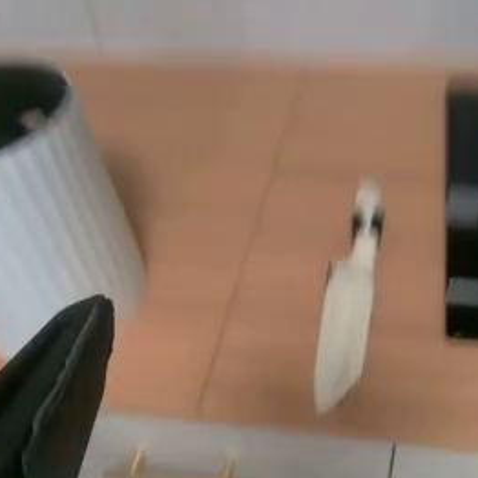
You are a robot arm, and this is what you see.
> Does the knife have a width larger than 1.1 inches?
yes
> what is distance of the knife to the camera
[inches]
18.6 inches
